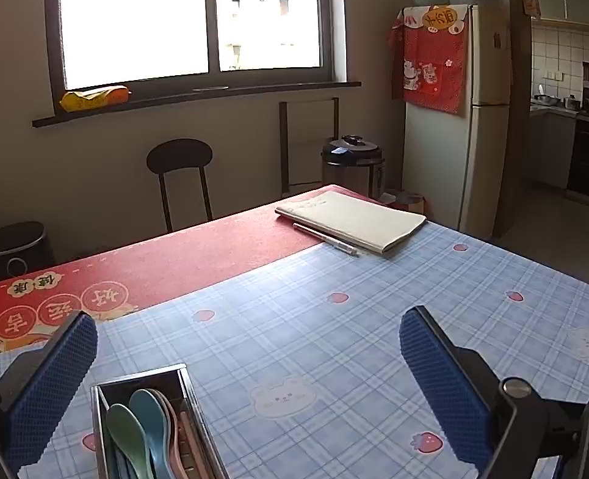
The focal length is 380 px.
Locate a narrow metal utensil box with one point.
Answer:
(104, 467)

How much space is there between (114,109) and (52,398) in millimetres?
1293

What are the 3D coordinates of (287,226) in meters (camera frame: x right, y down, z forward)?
(-0.014, -0.024, 0.717)

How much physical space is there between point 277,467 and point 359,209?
0.573m

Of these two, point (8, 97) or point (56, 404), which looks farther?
point (8, 97)

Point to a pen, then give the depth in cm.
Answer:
(325, 238), 66.2 cm

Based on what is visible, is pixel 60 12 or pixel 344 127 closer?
pixel 60 12

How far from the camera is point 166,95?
1355 millimetres

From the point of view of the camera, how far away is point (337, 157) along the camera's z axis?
4.968ft

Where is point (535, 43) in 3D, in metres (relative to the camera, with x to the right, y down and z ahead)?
(2.658, -1.951, 2.986)

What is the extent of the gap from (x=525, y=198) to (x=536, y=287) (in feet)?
9.608

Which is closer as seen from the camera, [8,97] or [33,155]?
[8,97]

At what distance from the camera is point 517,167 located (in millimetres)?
2123

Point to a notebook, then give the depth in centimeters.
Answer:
(353,219), 72.8 centimeters

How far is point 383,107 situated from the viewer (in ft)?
6.712

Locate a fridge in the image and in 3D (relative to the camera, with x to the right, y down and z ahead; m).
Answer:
[462, 115], at (0.869, -0.598, 1.693)

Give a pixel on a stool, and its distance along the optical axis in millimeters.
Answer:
(179, 155), 1296 millimeters

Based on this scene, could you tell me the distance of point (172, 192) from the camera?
1.378 meters

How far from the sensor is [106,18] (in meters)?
1.127

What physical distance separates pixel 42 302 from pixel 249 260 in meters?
0.339

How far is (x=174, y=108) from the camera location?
51.33 inches

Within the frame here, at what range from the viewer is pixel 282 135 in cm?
166.9
